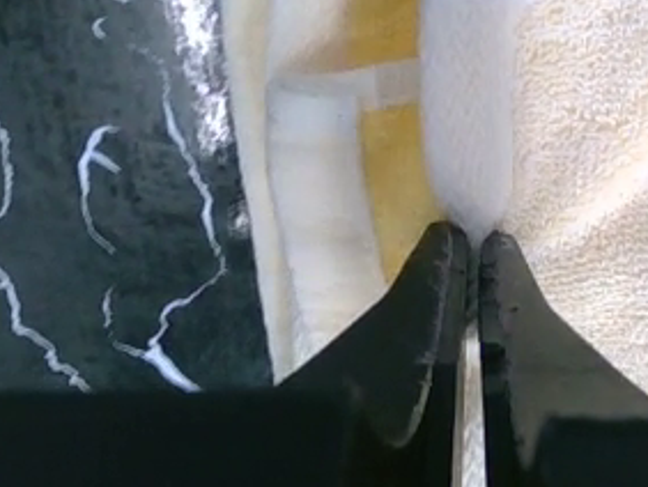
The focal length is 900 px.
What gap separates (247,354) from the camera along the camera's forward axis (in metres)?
0.20

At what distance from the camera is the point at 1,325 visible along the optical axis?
0.661ft

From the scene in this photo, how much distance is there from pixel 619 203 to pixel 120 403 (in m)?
0.14

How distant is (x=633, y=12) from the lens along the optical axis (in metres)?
0.14

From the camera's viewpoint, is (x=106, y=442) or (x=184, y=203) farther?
(x=184, y=203)

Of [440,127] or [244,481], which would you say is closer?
[244,481]

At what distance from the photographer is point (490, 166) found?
14.9 cm

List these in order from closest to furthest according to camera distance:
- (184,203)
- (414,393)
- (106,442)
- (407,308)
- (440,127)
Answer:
(106,442)
(414,393)
(407,308)
(440,127)
(184,203)

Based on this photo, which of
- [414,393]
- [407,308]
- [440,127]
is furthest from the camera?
[440,127]

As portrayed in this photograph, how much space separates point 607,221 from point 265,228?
0.06 metres

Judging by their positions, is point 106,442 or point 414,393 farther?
point 414,393

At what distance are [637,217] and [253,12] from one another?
7.8cm

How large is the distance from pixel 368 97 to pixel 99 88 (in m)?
0.05

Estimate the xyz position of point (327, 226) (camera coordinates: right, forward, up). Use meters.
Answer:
(0.001, 0.164, 0.003)

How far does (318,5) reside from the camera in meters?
0.15

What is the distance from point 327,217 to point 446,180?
0.081 ft

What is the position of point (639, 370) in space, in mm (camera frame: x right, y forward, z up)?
(31, 85, -13)

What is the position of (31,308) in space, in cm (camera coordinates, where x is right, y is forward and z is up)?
(-5.9, 19.9, -1.3)

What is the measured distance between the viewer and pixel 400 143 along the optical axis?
153 mm

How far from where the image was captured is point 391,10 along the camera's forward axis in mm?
147

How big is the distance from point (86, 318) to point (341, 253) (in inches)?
2.46

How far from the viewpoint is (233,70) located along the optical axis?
16.2 cm

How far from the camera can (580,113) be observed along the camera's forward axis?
0.15 metres
